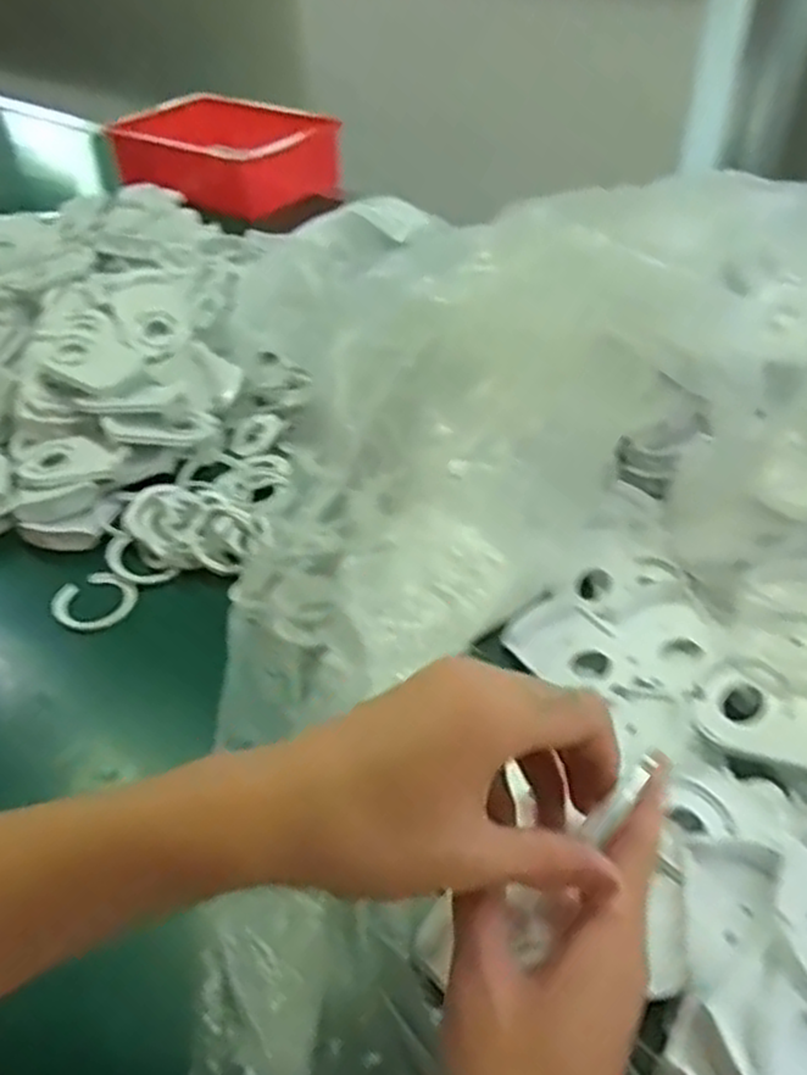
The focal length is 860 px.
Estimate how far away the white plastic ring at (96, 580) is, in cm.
58.4
